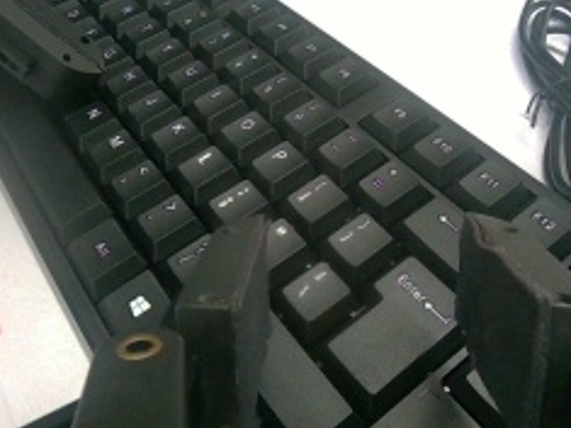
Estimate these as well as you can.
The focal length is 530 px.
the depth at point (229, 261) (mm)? I'd estimate 84 millimeters.
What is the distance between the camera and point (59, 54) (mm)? 188 millimeters or so.
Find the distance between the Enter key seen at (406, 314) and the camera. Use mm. Around 127 millimeters.
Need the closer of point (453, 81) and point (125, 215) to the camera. Point (125, 215), I think.
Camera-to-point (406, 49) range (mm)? 227 millimeters from the camera.
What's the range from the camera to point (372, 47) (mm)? 230 millimeters, roughly.
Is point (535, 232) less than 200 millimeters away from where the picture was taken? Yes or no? Yes.
